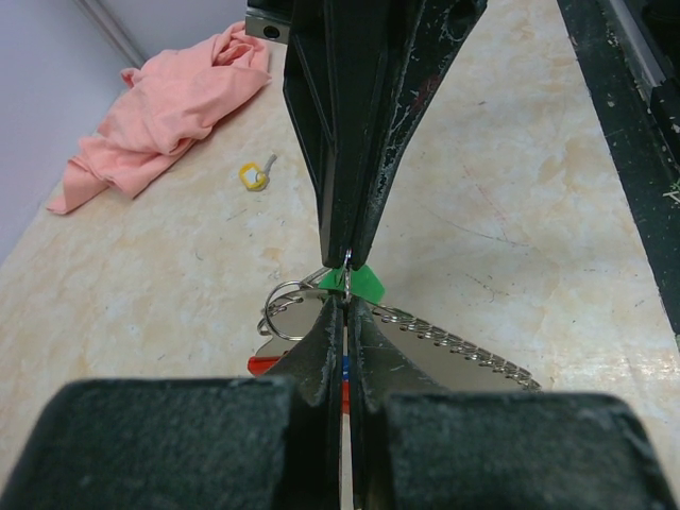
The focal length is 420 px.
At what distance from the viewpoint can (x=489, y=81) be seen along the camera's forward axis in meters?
0.397

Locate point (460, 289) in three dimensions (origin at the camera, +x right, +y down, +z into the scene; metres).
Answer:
(0.079, 0.023, 0.284)

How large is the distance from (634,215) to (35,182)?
0.732 metres

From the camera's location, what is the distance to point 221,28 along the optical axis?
2.334 feet

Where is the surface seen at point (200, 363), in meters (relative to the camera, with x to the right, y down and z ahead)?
(-0.116, 0.086, 0.329)

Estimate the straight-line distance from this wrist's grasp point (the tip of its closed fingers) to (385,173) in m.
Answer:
0.051

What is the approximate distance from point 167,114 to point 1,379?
0.335m

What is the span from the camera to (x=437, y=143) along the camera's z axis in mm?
375

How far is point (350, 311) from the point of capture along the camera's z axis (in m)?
0.129

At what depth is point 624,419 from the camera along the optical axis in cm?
3.3

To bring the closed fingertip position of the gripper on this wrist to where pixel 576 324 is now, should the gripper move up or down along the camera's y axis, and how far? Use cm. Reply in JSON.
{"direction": "down", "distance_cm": 2.2}

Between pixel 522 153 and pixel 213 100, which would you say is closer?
pixel 522 153

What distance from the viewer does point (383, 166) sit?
0.126 m

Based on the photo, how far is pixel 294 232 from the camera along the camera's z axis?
1.234ft

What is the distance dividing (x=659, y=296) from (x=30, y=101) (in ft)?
2.575

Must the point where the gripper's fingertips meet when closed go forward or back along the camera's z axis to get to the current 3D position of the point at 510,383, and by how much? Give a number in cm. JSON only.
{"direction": "forward", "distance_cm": 5.2}

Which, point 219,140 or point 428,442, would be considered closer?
point 428,442

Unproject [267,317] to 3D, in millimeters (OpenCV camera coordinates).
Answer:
(-29, 23, 155)

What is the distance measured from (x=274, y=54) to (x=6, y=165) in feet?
1.324

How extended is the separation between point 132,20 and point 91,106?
171 mm

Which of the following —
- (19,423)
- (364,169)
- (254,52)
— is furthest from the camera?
(254,52)

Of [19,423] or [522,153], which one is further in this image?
[19,423]

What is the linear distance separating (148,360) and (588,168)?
0.383m

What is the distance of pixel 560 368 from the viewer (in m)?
0.234

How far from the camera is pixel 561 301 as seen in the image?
25.5cm

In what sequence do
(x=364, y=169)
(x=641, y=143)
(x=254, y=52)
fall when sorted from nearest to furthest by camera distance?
1. (x=364, y=169)
2. (x=641, y=143)
3. (x=254, y=52)

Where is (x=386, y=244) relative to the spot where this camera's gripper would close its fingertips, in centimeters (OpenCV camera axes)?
(3.1, -2.8, 18.1)
